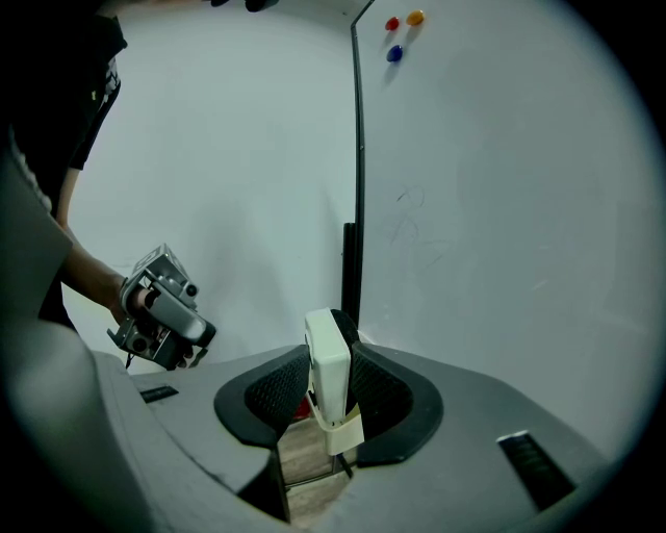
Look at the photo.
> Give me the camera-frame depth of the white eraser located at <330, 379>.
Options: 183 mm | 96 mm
96 mm
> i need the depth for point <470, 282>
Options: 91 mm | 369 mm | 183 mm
91 mm
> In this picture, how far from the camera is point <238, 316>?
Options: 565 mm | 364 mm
565 mm
